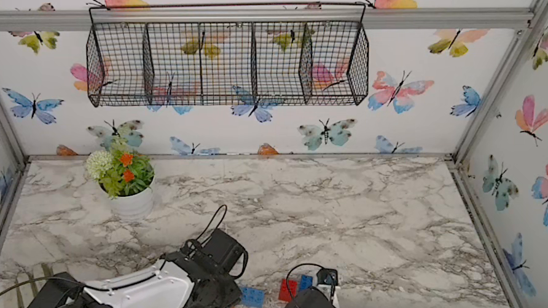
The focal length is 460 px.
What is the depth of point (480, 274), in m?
1.01
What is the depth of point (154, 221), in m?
1.10
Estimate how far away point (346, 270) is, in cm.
101.8
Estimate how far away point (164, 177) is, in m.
1.19
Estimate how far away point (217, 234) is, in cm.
76.0
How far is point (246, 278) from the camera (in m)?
1.00
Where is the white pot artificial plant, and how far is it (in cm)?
(128, 179), 99.2 cm
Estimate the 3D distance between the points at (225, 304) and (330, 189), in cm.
47.6
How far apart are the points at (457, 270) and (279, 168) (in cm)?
47.9
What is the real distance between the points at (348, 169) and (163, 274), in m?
0.74
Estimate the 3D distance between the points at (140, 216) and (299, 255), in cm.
37.8
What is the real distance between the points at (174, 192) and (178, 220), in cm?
9.1
